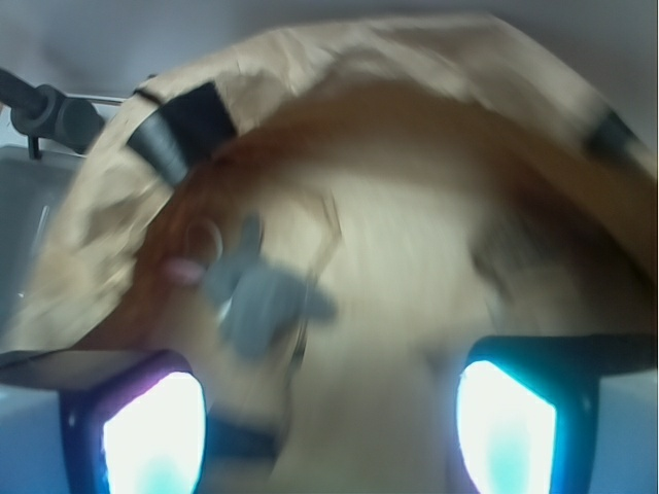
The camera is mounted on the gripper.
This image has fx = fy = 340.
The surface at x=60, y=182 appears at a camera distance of 0.285 m.
